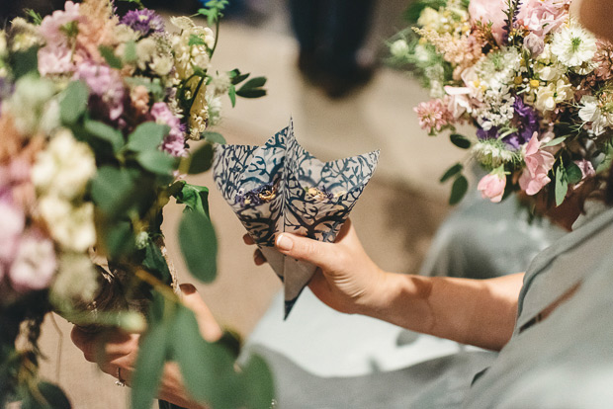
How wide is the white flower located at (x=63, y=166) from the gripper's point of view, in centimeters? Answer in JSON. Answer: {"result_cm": 4.0}
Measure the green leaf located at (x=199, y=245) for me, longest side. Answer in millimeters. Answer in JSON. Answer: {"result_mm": 52}
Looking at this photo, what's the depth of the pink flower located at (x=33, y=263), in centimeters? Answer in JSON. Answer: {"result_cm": 46.3}
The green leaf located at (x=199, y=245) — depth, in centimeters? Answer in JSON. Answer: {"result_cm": 48.0}
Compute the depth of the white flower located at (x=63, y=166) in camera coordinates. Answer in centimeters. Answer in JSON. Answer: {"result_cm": 46.6}
